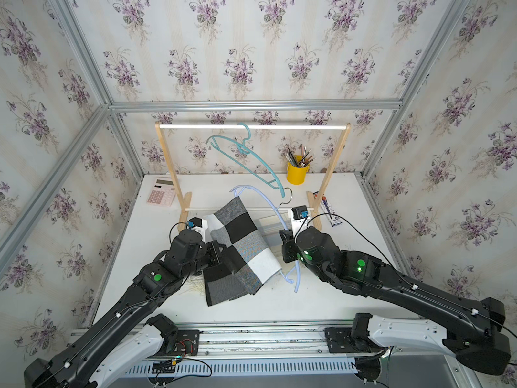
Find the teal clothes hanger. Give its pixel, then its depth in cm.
(269, 183), 81.9 cm
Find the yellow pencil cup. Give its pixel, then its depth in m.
(296, 175), 1.167 m
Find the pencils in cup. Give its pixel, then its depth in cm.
(305, 158), 114.1 cm
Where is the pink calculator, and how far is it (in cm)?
(162, 192), 112.9 cm
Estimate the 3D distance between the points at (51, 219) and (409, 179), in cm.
130.3
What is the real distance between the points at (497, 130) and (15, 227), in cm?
127.8
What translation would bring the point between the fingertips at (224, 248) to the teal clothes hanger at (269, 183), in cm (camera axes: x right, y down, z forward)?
15.3, -20.9, 7.0
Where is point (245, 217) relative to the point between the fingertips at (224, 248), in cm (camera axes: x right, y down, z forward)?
6.9, -9.4, 4.6
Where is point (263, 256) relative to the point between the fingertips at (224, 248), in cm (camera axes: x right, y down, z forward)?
12.3, 1.7, -2.9
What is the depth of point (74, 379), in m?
0.390
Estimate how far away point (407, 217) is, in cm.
98.5
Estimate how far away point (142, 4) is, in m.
0.734
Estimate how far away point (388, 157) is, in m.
1.113
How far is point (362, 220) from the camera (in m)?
1.044
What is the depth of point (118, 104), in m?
0.959
